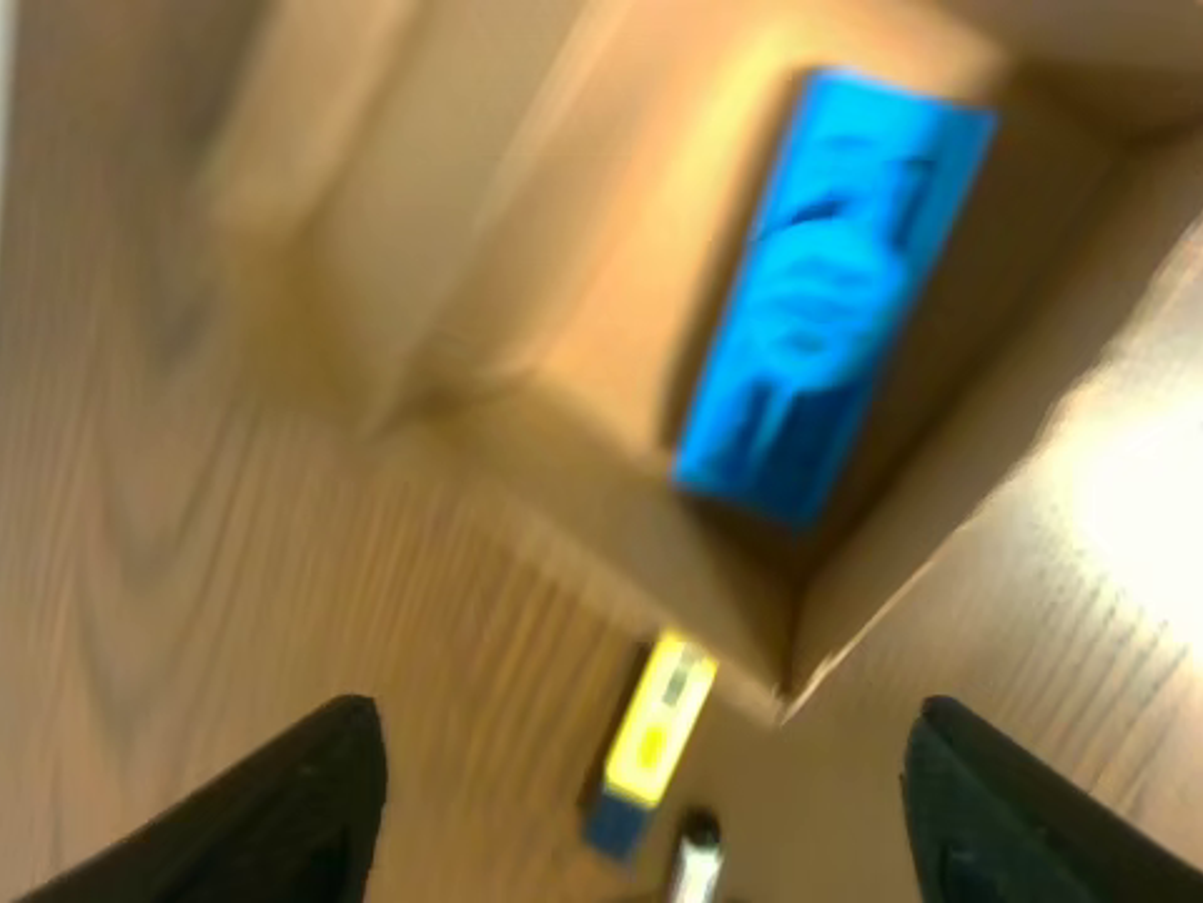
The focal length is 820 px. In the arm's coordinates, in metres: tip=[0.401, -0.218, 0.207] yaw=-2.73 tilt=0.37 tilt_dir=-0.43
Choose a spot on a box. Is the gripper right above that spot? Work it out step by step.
Box: at (484, 171)
Spot straight below the gripper: (775, 456)
Offset right in the image: about -0.076 m
Offset up in the image: about 0.086 m
Image right, in the arm's axes = (cos(yaw), sin(yaw)) = (cos(-2.73), sin(-2.73)) = (-0.916, -0.400)
Image up, in the arm's axes = (-sin(yaw), cos(yaw)) = (0.400, -0.916)
Move = offset right * image right + offset up * image up = -0.076 * (-0.916, -0.400) + 0.086 * (0.400, -0.916) = (0.104, -0.048) m
New position = tip + move = (0.401, -0.218) + (0.104, -0.048) = (0.505, -0.266) m
Distance to move = sqrt(0.104^2 + (-0.048)^2) = 0.115 m
Lined up (within 0.02 m)? 0.115 >= 0.02, so no
